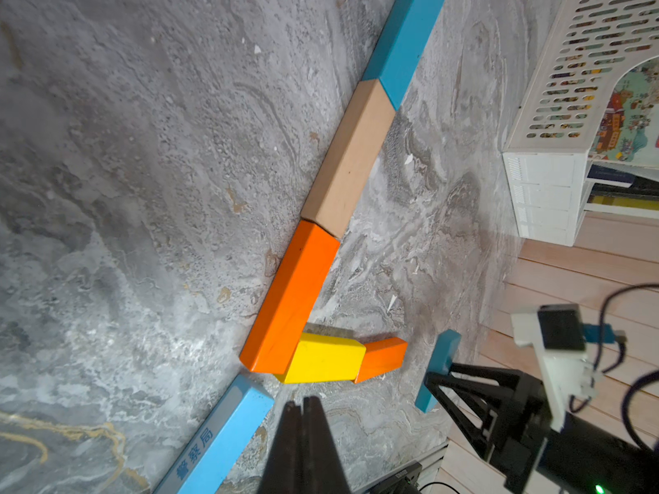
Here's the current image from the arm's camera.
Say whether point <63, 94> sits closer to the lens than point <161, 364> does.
Yes.
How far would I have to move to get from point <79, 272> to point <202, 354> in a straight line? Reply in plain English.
Approximately 7 cm.
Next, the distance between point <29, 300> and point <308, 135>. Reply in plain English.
Around 14 cm, point to point.
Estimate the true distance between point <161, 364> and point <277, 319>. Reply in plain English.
I'd say 6 cm.
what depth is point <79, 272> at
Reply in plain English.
I'd estimate 10 cm.
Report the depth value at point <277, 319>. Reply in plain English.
It's about 16 cm away.
